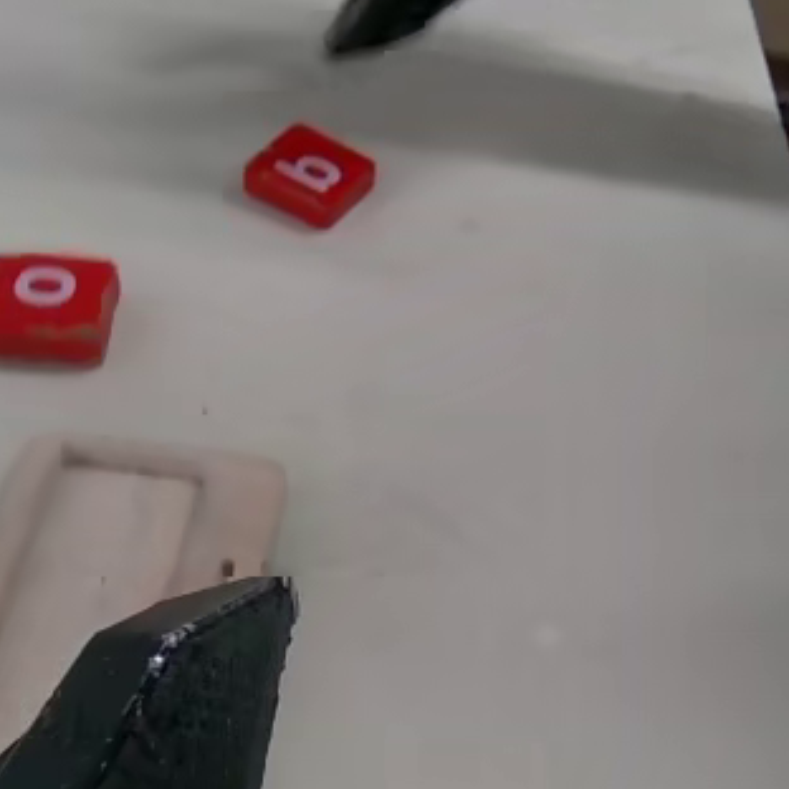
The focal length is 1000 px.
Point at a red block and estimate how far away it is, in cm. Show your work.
Position in the image: (307, 175)
Edges: (262, 152), (357, 200)
Apparent size = sqrt((357 - 262)^2 + (200 - 152)^2) = 106 px
True size: about 3.2 cm
Depth = focal length * true size / apparent size = 1000 * 3.2 / 106 = 30.2 cm
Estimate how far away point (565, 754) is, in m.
0.208
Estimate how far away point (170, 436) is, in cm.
24.0
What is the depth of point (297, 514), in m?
0.232
